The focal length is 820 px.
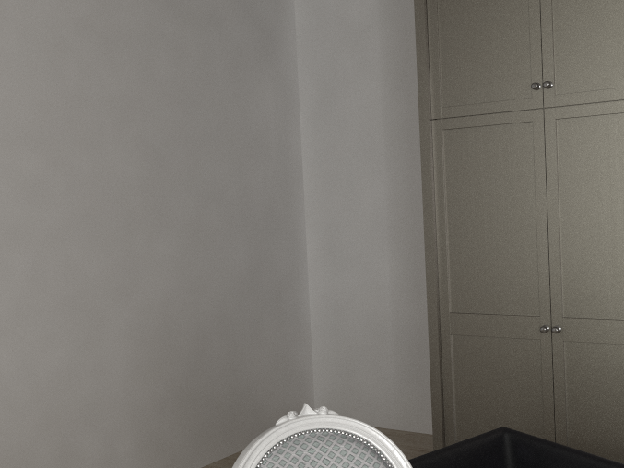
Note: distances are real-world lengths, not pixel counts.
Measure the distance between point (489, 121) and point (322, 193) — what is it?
133 cm

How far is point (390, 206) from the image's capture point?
406cm

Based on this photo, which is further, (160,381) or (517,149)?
(160,381)

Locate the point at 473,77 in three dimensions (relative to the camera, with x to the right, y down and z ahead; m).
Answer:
(0.64, -0.62, 3.20)

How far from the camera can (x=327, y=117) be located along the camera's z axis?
425 cm

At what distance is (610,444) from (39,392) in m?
2.12

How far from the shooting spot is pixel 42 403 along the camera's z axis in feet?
10.1

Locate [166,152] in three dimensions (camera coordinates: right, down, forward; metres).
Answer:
(-0.63, -0.35, 3.59)

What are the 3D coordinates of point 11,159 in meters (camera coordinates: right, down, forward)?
(-1.07, -0.26, 3.00)

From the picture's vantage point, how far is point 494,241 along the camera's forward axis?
10.5 feet

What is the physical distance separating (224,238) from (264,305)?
17.4 inches

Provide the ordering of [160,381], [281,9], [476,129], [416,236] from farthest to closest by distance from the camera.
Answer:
[281,9]
[416,236]
[160,381]
[476,129]

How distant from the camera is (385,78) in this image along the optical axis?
403cm

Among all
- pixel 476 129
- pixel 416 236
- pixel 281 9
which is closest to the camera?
pixel 476 129

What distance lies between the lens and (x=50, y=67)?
10.3 feet

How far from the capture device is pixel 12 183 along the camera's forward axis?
3.00 m

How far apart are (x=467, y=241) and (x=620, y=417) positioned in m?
0.89

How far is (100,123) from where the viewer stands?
131 inches

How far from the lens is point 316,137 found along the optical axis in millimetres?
4302

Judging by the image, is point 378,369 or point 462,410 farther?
point 378,369

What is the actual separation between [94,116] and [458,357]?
1748 millimetres

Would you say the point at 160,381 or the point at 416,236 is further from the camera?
the point at 416,236

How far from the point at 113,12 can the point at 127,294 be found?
1144 millimetres
